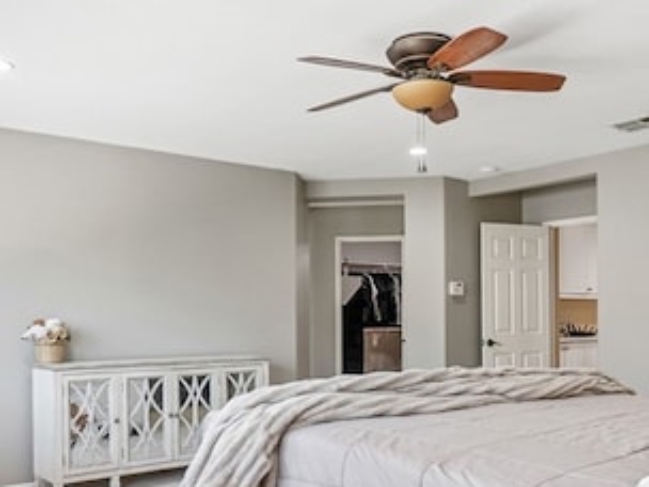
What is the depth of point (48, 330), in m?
4.484
